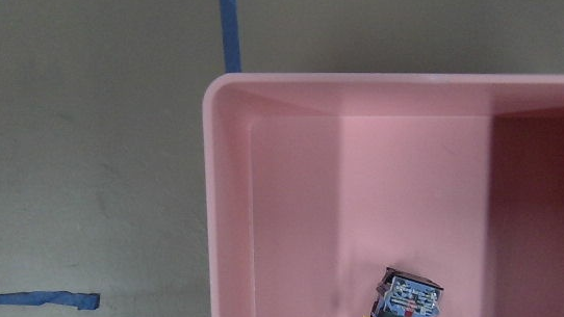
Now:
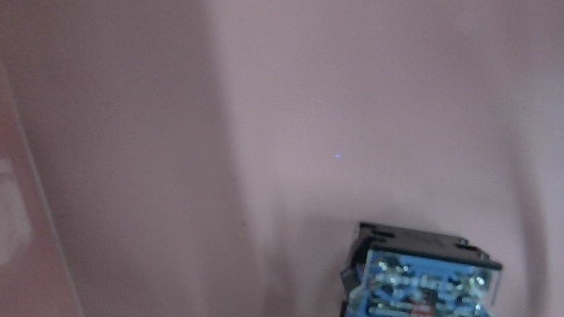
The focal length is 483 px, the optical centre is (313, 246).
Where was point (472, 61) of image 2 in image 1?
[439, 209]
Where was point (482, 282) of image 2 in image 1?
[435, 294]
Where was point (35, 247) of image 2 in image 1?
[248, 260]
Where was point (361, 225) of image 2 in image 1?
[387, 268]
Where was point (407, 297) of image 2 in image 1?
[406, 296]
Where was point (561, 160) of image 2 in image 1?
[472, 252]
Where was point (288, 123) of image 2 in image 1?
[363, 222]
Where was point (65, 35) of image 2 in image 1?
[281, 177]
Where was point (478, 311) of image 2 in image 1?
[433, 306]
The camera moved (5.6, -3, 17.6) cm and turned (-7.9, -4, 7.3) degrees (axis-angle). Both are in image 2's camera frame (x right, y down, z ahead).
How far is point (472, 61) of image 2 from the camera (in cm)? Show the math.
Same point in image 1: (439, 209)
Lens distortion: small
Corrected for the turn = (439, 209) rotated by (7.9, 4, -7.3) degrees = (469, 121)
Disparity in y = 121 - 61 = 60 px
Pixels from centre = 121 - 246 = -125 px
Depth = (focal length * move down - pixels from centre * move ahead) / disparity = (483 * (-3) - (-125) * 17.6) / 60 = (-1449 - (-2200)) / 60 = 751 / 60 = 12.5 cm
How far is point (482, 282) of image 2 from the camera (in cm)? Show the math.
Same point in image 1: (435, 294)
Lens distortion: small
Corrected for the turn = (435, 294) rotated by (7.9, 4, -7.3) degrees = (472, 209)
Disparity in y = 209 - 282 = -73 px
Pixels from centre = 209 - 246 = -37 px
Depth = (focal length * move down - pixels from centre * move ahead) / disparity = (483 * (-3) - (-37) * 17.6) / (-73) = (-1449 - (-651.2)) / (-73) = -797.8 / (-73) = 10.9 cm
